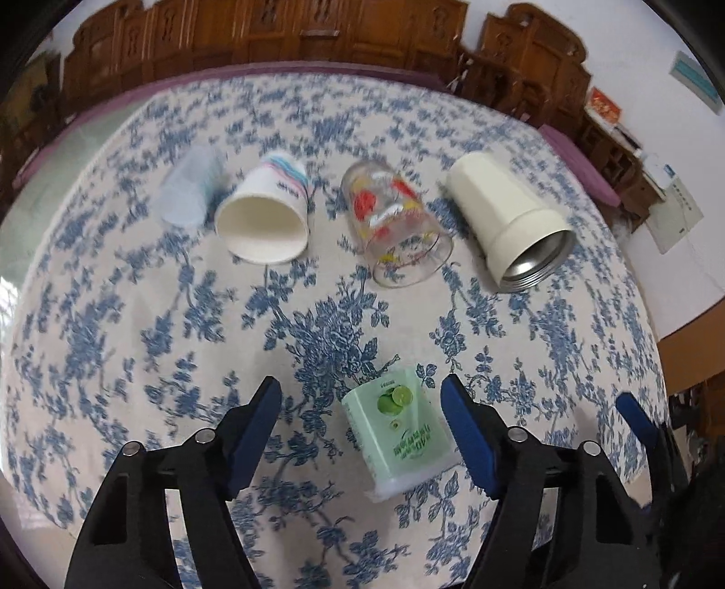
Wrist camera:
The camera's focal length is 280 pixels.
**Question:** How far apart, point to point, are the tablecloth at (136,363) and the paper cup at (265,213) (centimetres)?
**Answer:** 15.4

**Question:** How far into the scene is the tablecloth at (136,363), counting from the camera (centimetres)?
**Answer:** 16.0

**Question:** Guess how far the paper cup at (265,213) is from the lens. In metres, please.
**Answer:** 0.181

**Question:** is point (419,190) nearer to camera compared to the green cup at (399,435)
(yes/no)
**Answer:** no

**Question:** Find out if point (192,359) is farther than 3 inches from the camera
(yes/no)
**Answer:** yes

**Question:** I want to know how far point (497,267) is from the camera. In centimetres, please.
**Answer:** 21.3

